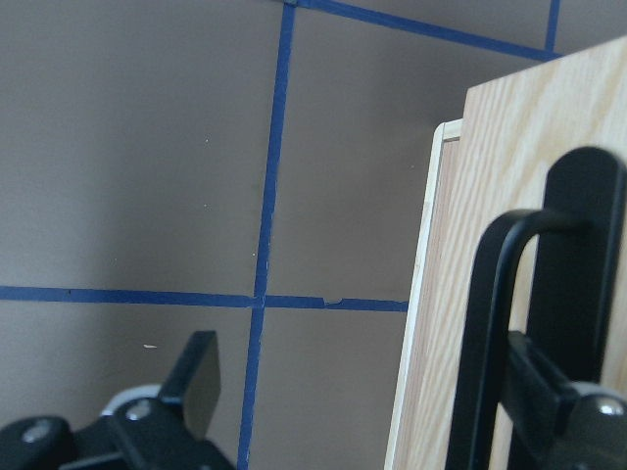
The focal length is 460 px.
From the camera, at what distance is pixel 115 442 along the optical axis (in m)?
0.091

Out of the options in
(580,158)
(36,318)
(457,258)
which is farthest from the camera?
(36,318)

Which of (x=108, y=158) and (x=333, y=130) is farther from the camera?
(x=333, y=130)

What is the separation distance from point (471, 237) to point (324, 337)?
0.185 m

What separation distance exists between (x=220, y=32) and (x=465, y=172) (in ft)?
0.693

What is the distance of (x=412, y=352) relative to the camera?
0.384 m

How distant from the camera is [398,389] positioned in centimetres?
40.4

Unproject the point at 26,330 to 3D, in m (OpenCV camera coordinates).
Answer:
(-0.210, 0.069, 0.325)

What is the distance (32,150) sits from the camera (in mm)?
314

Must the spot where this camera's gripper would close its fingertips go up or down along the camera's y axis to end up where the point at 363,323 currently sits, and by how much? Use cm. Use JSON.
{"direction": "down", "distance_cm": 3.9}

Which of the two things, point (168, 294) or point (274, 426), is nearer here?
point (168, 294)

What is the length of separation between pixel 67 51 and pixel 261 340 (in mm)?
252

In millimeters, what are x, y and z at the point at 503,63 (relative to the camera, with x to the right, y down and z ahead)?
(158, -148, 398)

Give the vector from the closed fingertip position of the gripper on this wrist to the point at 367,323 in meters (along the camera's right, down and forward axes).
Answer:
(0.028, 0.039, 0.234)

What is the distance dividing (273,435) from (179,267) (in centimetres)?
16.2

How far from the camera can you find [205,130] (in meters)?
0.342

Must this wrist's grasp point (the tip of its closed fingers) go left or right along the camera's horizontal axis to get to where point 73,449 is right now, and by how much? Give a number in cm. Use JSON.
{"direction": "left", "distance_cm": 6.3}

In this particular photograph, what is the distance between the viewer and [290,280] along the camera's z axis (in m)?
0.371

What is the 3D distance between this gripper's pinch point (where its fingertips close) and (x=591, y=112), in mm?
129

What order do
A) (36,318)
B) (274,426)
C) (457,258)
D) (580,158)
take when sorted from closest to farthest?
(580,158) → (457,258) → (36,318) → (274,426)

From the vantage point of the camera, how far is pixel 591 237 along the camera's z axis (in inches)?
5.68

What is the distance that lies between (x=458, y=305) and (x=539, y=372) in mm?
134

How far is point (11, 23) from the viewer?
0.302 m

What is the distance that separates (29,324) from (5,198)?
90 mm

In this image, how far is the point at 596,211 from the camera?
0.144 meters

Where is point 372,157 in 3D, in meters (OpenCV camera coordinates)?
(0.042, -0.063, 0.378)

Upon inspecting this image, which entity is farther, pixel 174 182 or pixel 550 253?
pixel 174 182
